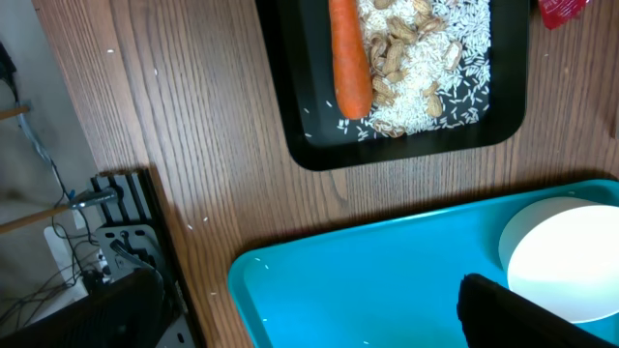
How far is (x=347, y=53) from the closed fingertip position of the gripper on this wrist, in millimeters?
203

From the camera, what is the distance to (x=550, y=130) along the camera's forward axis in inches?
10.96

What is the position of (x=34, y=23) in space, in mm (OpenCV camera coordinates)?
(-899, -491, 1014)

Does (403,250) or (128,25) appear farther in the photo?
(403,250)

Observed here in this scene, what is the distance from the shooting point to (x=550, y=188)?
289 millimetres

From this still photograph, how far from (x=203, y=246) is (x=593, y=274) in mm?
387

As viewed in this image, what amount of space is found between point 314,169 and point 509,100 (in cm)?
16.7

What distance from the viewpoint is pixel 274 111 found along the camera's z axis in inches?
11.67

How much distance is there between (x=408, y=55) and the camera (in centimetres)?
25.2

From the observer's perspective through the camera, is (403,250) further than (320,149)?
Yes

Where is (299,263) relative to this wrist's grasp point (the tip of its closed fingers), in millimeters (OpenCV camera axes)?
(-12, 66, 256)

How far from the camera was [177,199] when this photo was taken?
1.113ft

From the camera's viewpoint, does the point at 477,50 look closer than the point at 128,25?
Yes

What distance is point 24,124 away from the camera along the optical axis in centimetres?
113.5

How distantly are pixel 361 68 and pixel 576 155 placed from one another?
8.50 inches

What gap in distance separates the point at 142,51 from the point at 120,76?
35 mm

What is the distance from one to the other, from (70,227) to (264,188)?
1321mm

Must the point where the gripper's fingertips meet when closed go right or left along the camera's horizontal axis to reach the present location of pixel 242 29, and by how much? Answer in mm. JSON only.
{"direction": "left", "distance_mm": 59}

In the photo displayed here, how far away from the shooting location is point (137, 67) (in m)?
0.293

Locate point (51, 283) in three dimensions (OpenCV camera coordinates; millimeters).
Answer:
(-1126, 475, 1353)

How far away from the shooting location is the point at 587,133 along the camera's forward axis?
0.276 metres

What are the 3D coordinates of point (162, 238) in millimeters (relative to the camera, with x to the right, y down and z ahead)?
(-159, 68, 335)

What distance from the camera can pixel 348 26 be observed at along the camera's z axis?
0.246 metres

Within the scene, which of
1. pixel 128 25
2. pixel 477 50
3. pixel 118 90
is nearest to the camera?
pixel 477 50

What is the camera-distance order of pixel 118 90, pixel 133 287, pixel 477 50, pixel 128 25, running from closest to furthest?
1. pixel 133 287
2. pixel 477 50
3. pixel 128 25
4. pixel 118 90

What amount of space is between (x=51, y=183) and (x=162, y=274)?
3.977 ft

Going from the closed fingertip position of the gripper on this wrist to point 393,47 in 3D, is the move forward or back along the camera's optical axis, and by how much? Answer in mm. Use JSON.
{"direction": "forward", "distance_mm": 150}
